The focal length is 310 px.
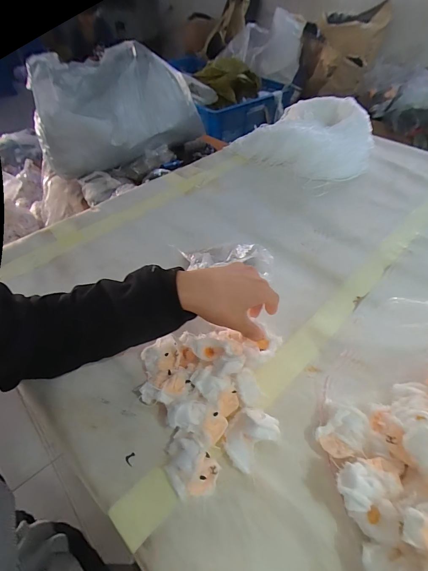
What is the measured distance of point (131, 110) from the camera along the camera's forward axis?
33.39 inches

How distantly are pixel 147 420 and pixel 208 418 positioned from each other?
0.087m

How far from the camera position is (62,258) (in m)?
0.573

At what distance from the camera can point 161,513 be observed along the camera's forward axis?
326 millimetres

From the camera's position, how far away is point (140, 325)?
1.196 feet

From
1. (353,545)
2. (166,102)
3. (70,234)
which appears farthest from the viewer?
(166,102)

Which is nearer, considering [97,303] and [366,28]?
[97,303]

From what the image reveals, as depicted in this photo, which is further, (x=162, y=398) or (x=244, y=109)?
(x=244, y=109)

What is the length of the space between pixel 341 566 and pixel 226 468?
13.6 cm

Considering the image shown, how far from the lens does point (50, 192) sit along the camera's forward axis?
0.987m

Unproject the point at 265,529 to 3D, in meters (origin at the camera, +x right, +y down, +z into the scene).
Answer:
(0.052, 0.247, 0.316)

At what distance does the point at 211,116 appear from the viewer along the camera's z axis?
5.052ft

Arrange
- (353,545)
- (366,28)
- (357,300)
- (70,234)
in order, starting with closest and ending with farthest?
1. (353,545)
2. (357,300)
3. (70,234)
4. (366,28)

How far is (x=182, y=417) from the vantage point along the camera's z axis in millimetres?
348

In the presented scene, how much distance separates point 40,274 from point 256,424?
1.446ft

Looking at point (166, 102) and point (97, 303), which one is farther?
point (166, 102)

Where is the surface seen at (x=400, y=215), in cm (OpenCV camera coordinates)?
(41.3, -15.5, 69.3)

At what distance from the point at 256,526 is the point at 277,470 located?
58mm

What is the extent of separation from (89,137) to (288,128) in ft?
1.724

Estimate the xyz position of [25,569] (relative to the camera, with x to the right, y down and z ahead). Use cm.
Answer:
(-21.2, 31.9, 35.1)

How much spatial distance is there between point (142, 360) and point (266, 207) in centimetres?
43.9

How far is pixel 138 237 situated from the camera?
641 mm

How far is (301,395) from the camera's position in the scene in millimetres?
417
